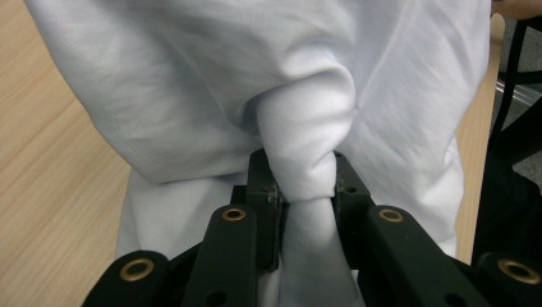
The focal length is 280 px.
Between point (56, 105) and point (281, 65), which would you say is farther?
point (56, 105)

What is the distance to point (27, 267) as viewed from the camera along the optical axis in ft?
0.626

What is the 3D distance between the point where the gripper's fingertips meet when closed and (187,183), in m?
0.046

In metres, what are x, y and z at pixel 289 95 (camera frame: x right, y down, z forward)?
(0.005, -0.017, 0.079)

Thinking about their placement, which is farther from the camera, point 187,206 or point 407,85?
point 187,206

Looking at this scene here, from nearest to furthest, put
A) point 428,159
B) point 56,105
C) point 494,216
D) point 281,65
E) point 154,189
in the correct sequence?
point 281,65 → point 428,159 → point 154,189 → point 56,105 → point 494,216

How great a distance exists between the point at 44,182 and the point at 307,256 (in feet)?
0.754

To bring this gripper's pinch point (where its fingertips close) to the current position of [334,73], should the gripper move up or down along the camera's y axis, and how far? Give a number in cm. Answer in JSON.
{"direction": "up", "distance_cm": 3.0}

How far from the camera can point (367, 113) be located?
0.322ft

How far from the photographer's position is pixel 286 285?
7.8cm

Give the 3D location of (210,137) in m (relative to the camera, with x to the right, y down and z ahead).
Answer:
(-0.022, -0.006, 0.102)

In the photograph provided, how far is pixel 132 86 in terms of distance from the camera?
0.296 ft

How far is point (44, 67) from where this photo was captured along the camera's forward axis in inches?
9.61

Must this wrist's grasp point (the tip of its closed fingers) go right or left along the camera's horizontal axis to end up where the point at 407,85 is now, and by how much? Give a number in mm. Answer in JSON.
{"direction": "right", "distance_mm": 36}

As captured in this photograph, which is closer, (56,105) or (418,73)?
(418,73)

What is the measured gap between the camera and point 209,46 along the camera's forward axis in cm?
7.4

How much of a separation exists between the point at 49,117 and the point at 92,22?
0.201 meters

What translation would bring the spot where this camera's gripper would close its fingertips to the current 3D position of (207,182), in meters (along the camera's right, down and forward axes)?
(-0.037, 0.005, 0.005)

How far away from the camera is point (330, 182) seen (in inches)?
3.22

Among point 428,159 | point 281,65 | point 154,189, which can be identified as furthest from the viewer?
point 154,189

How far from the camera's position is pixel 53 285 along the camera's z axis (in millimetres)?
190

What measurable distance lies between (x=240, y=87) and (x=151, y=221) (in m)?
0.071

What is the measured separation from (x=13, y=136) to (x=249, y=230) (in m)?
0.258

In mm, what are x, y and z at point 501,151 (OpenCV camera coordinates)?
(401, -4, 479)

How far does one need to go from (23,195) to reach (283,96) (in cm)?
23.4

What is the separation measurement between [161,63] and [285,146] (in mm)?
49

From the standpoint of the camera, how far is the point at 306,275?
75 mm
